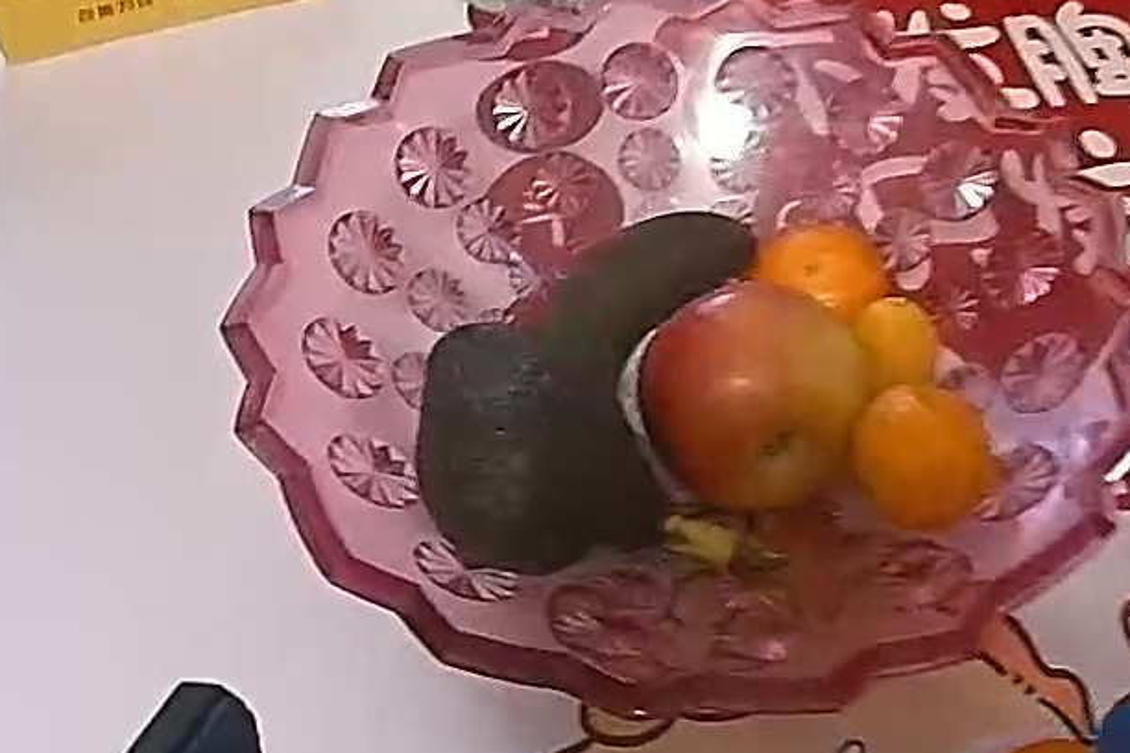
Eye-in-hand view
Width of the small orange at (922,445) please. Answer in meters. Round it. Best guess: 0.04 meters.
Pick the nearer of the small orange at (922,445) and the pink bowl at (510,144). The small orange is nearer the lens.
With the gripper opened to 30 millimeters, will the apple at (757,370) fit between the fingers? nope
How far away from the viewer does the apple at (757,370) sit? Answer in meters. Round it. That's 0.32 meters.
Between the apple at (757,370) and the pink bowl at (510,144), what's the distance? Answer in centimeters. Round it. roughly 14 centimeters
